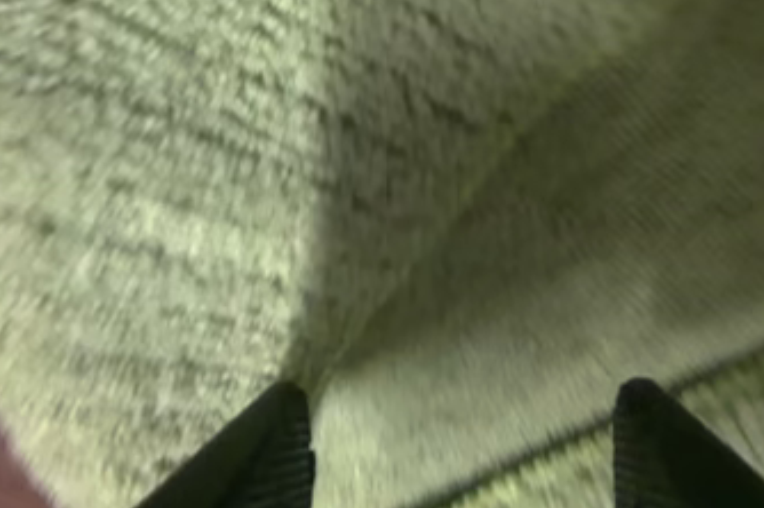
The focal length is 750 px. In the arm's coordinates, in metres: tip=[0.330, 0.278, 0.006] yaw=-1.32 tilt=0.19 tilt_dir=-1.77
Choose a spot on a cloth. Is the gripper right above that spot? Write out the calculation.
Cloth: at (335, 56)
Spot straight below the gripper: (436, 363)
Offset right in the image: about -0.010 m
Offset up in the image: about 0.048 m
Image right, in the arm's axes = (cos(yaw), sin(yaw)) = (cos(-1.32), sin(-1.32)) = (0.248, -0.969)
Image up, in the arm's axes = (-sin(yaw), cos(yaw)) = (0.969, 0.248)
Move = offset right * image right + offset up * image up = -0.010 * (0.248, -0.969) + 0.048 * (0.969, 0.248) = (0.044, 0.022) m
Goal = tip + move = (0.330, 0.278) + (0.044, 0.022) = (0.374, 0.300) m
Length of the move = sqrt(0.044^2 + 0.022^2) = 0.049 m
Lined up (within 0.02 m)? 0.049 >= 0.02, so no
